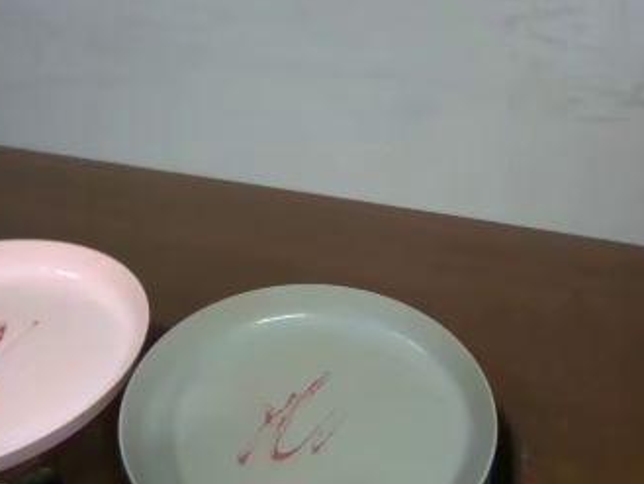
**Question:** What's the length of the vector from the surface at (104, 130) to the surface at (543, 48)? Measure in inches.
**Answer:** It comes to 17.3 inches.

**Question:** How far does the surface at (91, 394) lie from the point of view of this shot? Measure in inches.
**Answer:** It's roughly 13.7 inches from the lens.

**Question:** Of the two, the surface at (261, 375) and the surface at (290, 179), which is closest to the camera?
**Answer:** I'd say the surface at (261, 375).

